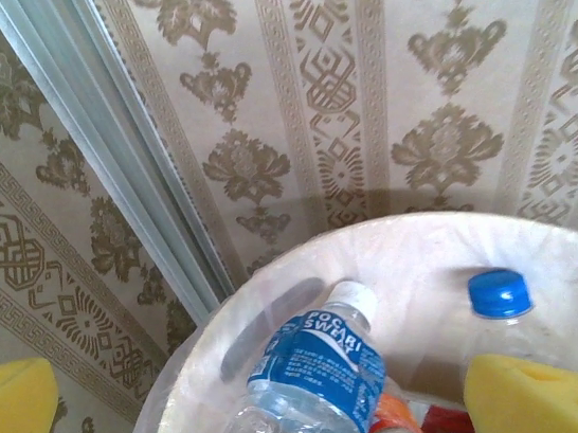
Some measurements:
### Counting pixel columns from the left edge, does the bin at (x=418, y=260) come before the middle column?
No

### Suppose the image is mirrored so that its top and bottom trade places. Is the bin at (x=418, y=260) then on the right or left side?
Right

